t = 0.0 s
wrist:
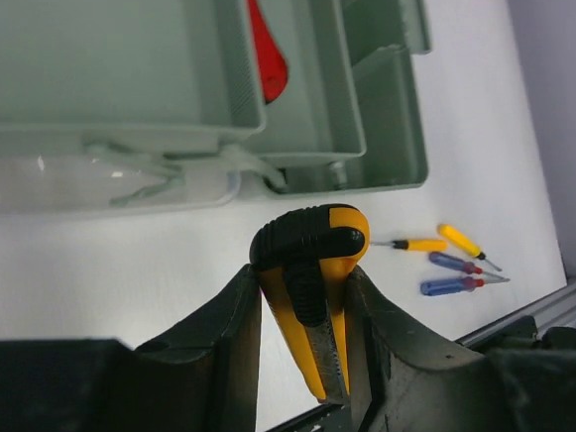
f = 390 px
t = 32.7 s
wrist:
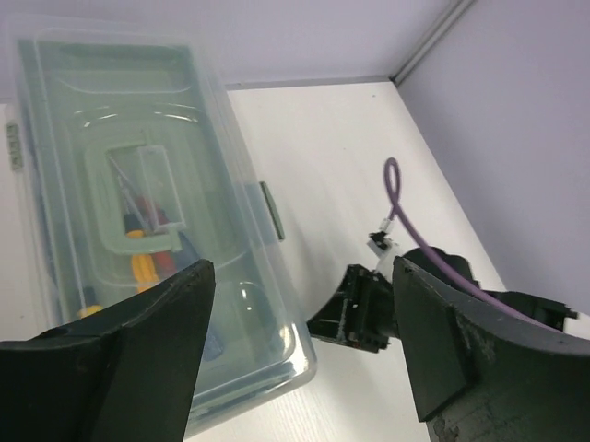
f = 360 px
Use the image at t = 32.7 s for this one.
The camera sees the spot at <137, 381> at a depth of 8 centimeters.
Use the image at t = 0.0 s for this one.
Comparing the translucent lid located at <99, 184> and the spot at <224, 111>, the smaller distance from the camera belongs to the spot at <224, 111>.
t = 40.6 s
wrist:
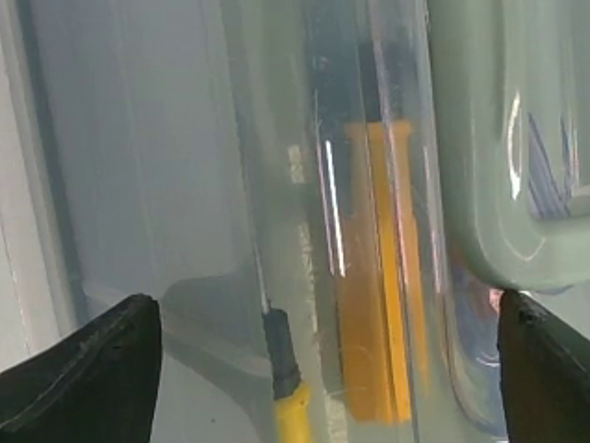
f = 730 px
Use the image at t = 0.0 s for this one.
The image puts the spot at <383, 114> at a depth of 48 centimeters.
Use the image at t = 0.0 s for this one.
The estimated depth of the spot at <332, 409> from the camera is 47 centimeters.
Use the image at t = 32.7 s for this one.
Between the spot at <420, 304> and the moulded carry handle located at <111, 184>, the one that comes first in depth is the spot at <420, 304>.
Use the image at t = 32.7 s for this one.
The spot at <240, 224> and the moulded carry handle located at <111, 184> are 13 centimeters apart.
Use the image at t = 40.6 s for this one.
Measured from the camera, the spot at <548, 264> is 15 centimeters away.
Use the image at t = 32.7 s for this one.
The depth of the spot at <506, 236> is 80 centimeters.
